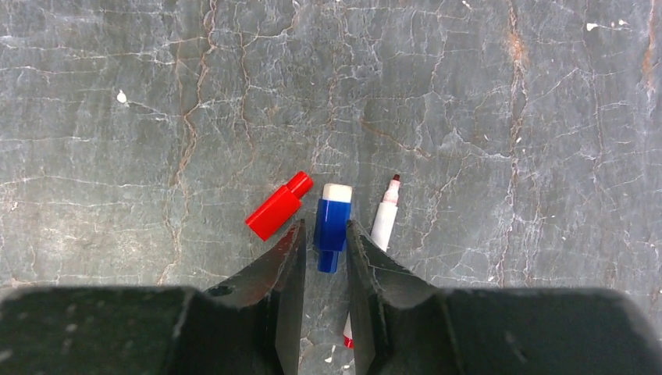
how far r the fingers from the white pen 32 mm.
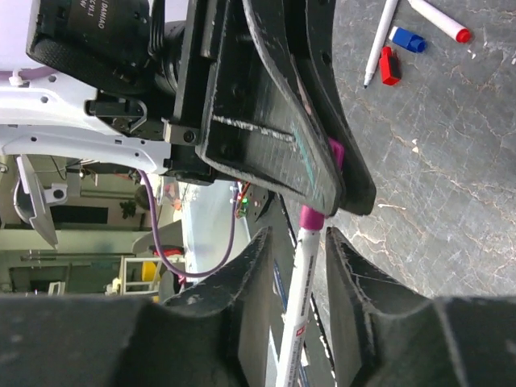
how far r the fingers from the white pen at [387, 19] 256 mm.
